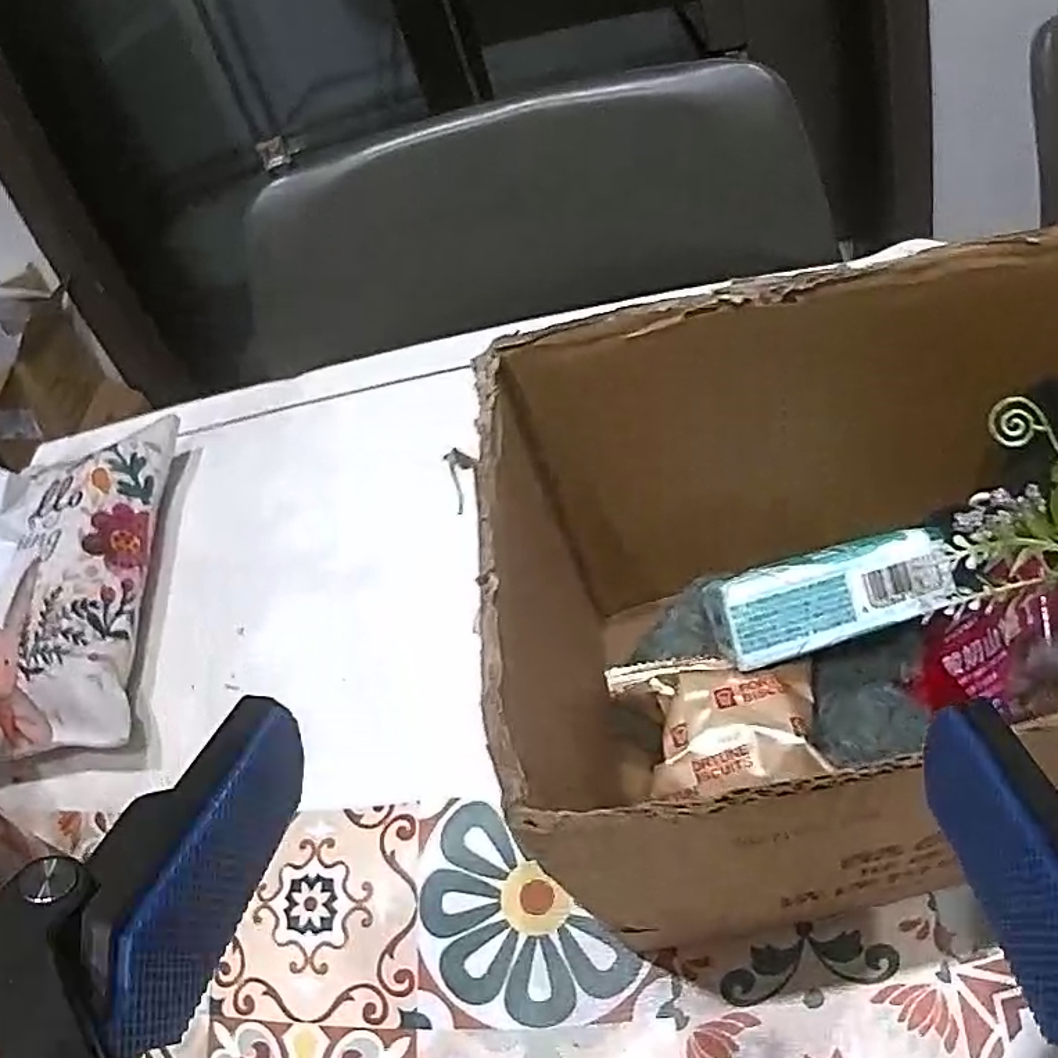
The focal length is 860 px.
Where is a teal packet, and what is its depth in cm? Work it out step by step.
Pixel: (828, 602)
Edge pixels: (823, 551), (848, 639)
Apparent span = sqrt((848 - 823)^2 + (639 - 551)^2) = 91 px
Real span ≈ 2.7 cm
Distance from the camera = focal length * real span / apparent span = 860 * 2.7 / 91 = 25.5 cm
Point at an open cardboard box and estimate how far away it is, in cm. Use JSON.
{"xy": [760, 860], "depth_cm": 17.7}
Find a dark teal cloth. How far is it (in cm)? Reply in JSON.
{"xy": [863, 712], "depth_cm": 25.6}
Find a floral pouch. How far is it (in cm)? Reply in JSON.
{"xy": [65, 613], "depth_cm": 35.8}
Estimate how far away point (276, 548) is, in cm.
43.0
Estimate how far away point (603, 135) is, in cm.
48.7
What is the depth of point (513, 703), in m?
0.17
